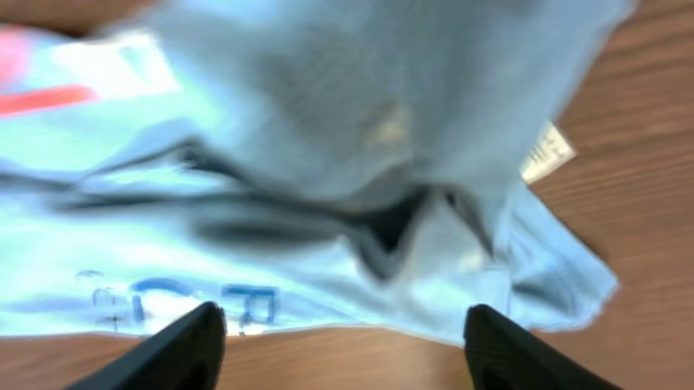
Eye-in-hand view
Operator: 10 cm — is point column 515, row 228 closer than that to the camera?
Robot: No.
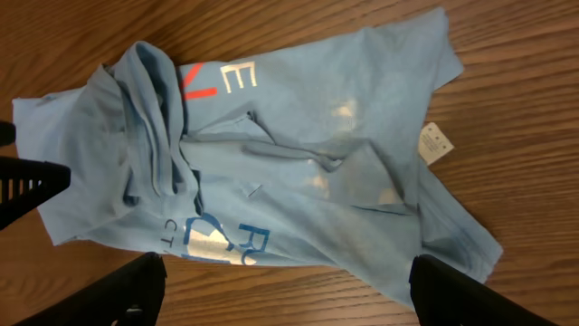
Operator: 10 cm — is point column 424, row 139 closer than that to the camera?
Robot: No.
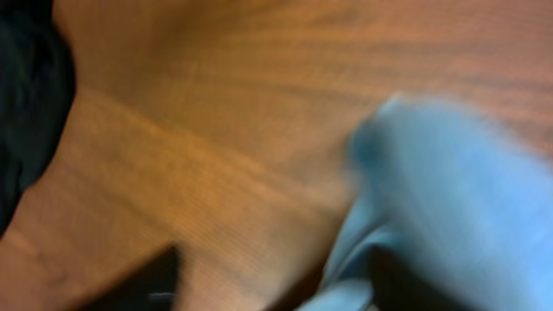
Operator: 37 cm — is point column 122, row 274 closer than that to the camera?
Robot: Yes.
